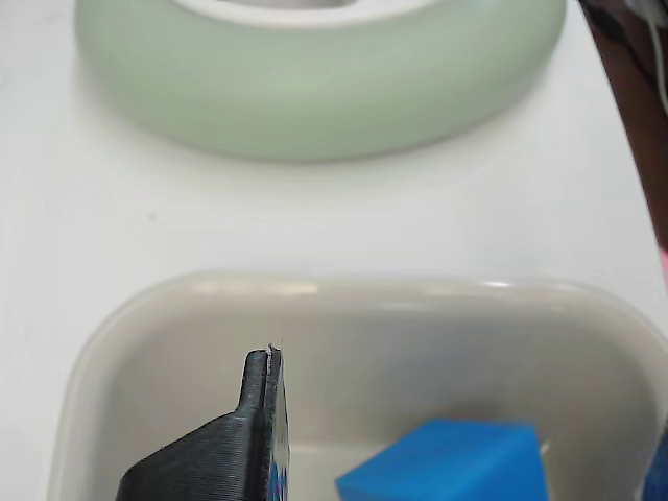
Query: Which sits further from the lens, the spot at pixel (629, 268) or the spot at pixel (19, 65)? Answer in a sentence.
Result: It would be the spot at pixel (19, 65).
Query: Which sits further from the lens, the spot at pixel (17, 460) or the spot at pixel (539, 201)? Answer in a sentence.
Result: It would be the spot at pixel (539, 201).
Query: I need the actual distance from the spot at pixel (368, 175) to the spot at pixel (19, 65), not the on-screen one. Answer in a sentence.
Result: The distance is about 26.3 cm.
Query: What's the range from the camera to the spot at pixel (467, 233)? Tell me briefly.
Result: Roughly 34.2 cm.
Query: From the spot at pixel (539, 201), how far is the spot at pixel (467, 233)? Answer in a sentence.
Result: They're about 4.3 cm apart.
